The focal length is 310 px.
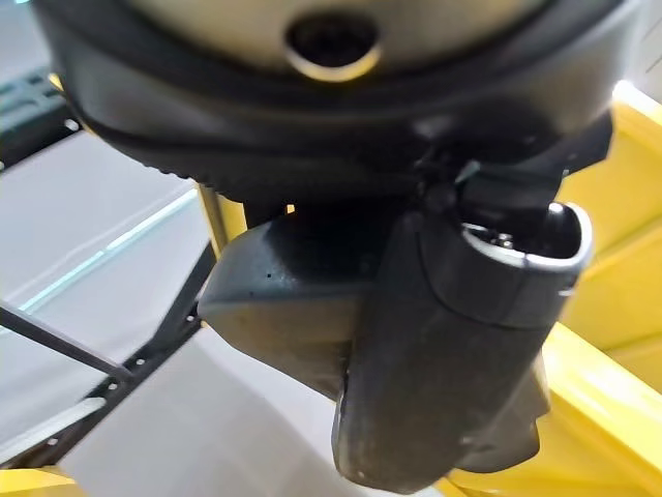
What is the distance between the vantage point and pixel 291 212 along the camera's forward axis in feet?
0.26

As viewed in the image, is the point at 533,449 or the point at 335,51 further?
the point at 533,449

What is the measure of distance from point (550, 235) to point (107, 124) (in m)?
0.08

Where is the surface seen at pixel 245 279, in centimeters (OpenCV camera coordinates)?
(-2.5, 0.5, 7.7)

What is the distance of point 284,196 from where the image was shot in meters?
0.07

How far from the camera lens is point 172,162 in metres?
0.06

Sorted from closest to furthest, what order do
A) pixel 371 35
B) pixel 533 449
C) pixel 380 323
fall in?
pixel 371 35, pixel 380 323, pixel 533 449

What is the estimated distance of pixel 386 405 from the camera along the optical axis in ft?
0.23

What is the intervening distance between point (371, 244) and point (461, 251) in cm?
2.1

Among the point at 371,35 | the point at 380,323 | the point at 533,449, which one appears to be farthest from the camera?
the point at 533,449

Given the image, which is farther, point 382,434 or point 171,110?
point 382,434

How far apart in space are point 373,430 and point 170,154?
0.07m

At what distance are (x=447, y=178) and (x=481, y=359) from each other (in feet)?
0.11

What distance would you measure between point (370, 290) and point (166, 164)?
4.7 cm

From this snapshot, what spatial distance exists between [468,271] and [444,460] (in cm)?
5.2

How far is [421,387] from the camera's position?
0.217 feet

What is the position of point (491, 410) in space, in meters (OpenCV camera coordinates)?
(0.031, 0.032, 0.066)

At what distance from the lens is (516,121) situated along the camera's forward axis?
48 millimetres

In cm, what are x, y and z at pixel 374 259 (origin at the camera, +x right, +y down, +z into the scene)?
(0.6, 0.0, 6.5)

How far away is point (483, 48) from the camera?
0.04 meters

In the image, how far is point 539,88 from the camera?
0.04 meters

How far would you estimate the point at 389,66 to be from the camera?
4.5cm

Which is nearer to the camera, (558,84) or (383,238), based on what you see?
(558,84)
